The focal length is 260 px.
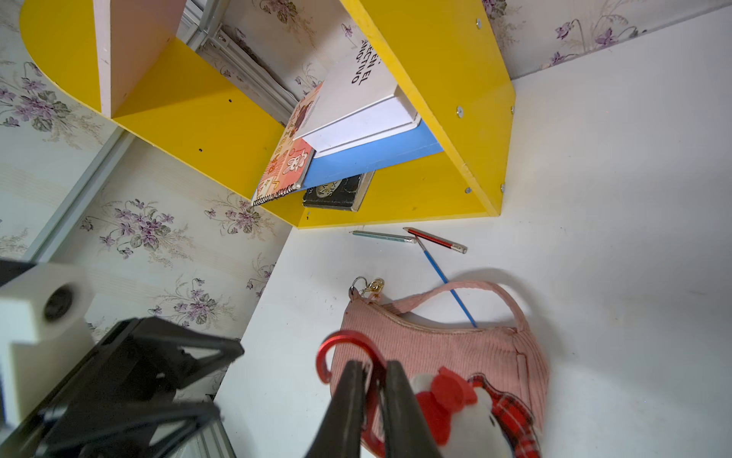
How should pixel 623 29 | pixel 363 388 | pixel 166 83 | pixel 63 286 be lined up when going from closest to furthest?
pixel 363 388 → pixel 63 286 → pixel 623 29 → pixel 166 83

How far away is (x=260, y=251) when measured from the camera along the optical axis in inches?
28.66

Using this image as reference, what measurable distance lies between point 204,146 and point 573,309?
0.647 meters

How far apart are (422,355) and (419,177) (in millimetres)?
264

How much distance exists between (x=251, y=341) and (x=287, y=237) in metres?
0.284

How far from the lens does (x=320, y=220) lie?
61.2 cm

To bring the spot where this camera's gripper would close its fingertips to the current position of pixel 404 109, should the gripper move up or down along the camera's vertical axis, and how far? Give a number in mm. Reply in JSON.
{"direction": "up", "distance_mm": 169}

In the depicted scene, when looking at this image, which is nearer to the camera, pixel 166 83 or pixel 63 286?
pixel 63 286

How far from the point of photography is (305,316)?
50.9 cm

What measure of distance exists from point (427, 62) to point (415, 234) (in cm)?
23.4

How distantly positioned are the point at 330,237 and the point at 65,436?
446 millimetres

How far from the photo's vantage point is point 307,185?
16.79 inches

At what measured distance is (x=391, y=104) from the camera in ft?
0.902

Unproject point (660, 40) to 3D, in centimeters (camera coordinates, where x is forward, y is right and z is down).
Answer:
(29.4, 33.6, -20.1)

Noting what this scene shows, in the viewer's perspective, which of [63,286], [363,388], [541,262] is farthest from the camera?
[541,262]

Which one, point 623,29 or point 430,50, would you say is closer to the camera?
point 430,50

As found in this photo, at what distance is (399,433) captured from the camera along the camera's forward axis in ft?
0.204

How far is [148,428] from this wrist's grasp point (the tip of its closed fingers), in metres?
0.181

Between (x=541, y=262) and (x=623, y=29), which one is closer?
(x=541, y=262)

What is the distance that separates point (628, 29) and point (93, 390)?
641mm

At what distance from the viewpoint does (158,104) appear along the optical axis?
477 mm

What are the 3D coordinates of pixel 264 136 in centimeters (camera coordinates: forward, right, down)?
(62.1, -25.3, -20.5)

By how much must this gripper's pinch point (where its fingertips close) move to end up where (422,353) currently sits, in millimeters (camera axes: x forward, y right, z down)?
(204, 63, 87)

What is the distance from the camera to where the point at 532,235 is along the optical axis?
0.967 feet

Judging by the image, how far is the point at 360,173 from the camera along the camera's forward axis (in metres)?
0.340

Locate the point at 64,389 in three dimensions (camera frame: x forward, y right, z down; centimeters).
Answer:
(16.5, -19.6, 9.7)

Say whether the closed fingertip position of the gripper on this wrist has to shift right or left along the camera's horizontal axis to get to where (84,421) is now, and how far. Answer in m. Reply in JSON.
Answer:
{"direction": "left", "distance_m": 0.164}
